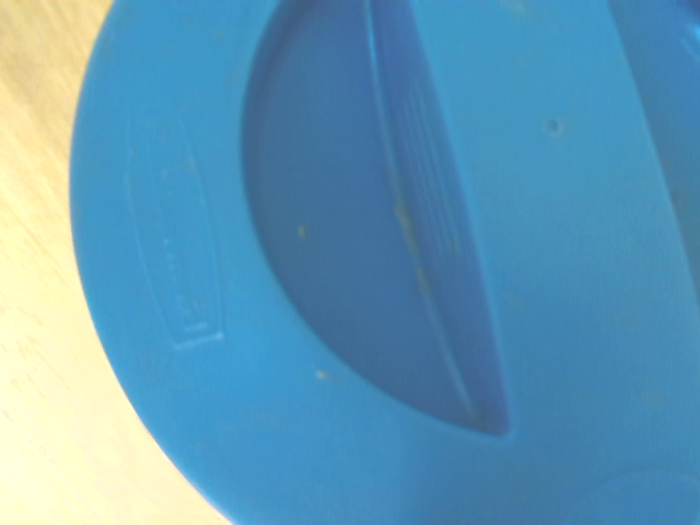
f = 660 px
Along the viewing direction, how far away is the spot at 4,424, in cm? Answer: 39.3 cm
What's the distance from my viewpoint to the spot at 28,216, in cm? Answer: 32.5 cm
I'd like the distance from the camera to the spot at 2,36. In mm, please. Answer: 275 mm
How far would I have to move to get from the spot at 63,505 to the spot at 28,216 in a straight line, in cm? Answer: 22.8 cm
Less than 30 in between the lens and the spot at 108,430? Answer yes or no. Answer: Yes
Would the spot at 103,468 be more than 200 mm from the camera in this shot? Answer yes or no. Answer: Yes
